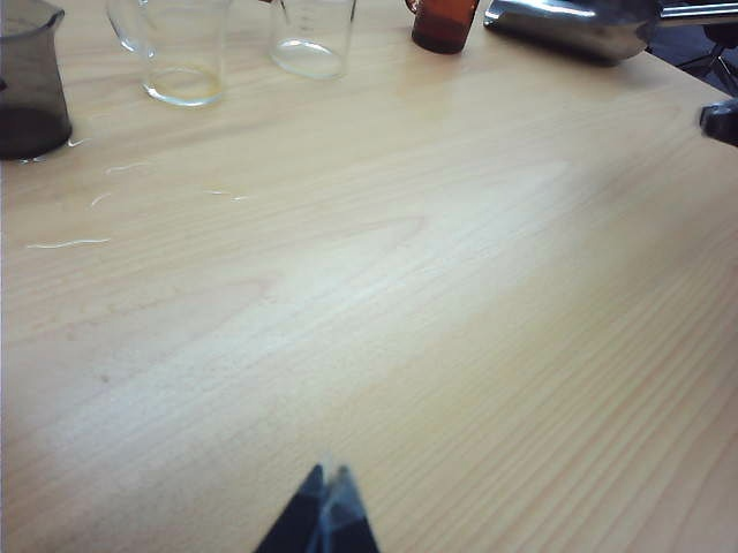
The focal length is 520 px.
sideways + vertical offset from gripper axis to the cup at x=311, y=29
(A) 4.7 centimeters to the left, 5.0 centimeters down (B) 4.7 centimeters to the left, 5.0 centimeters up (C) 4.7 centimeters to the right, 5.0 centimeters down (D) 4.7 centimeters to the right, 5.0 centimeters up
B
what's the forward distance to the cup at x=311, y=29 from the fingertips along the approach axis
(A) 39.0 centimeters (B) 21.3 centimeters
A
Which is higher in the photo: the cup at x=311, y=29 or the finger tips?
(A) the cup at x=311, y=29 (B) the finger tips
A
